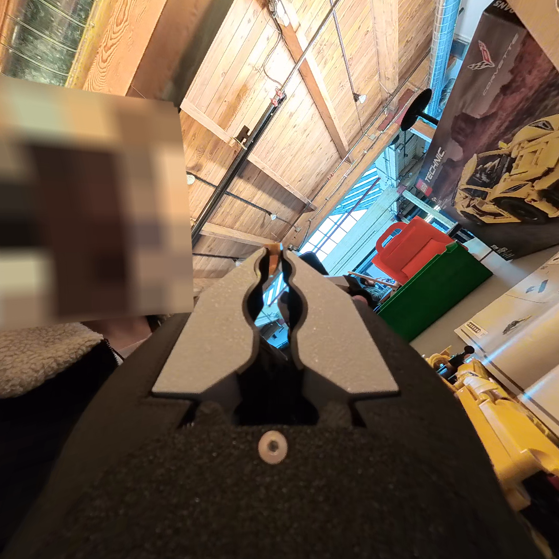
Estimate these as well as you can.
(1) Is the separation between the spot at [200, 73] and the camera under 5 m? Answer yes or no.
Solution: yes
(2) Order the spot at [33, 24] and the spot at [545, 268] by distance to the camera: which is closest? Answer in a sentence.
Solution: Between the spot at [33, 24] and the spot at [545, 268], the one closer to the camera is the spot at [545, 268].
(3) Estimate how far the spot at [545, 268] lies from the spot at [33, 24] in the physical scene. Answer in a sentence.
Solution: Taking depth into account, the spot at [33, 24] and the spot at [545, 268] are 1.99 m apart.
